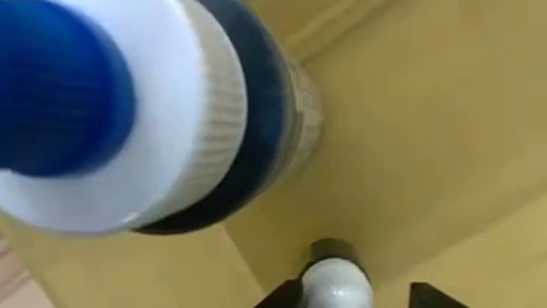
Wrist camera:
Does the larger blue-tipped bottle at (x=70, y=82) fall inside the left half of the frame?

Yes

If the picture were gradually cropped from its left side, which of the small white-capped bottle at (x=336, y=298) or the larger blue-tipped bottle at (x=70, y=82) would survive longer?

The small white-capped bottle

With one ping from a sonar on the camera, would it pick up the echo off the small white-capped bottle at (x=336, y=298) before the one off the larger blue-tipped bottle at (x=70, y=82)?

No

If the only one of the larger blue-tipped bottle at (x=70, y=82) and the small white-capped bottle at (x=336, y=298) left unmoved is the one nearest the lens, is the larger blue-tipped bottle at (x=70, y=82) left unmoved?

Yes

